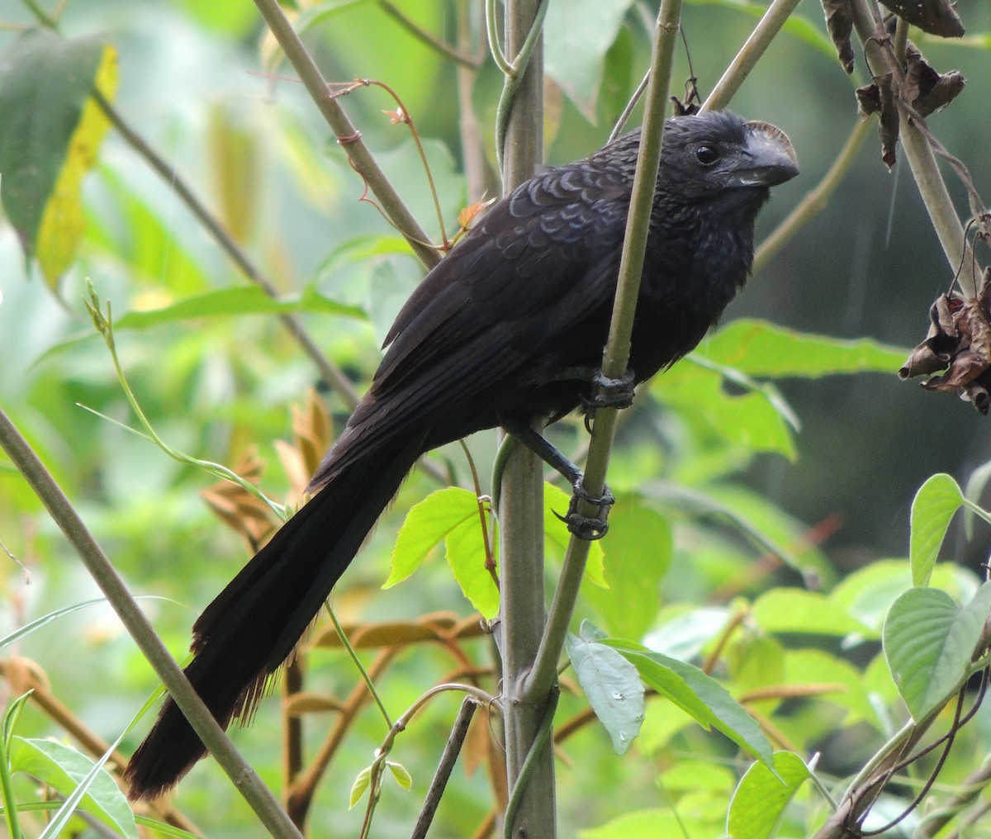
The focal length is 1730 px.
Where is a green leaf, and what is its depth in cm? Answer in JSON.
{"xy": [234, 307], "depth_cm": 59.5}
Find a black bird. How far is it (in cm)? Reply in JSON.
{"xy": [491, 375], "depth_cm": 57.3}
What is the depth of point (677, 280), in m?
0.589
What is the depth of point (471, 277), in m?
0.574
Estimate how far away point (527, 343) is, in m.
0.578
